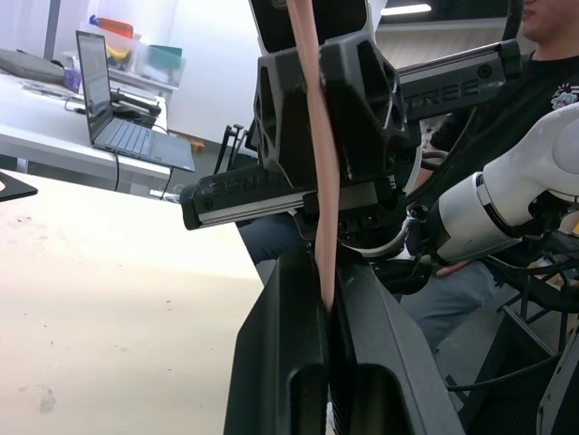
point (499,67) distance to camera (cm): 12
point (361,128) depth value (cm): 7
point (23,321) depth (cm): 31
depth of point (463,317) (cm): 92
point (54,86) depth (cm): 116
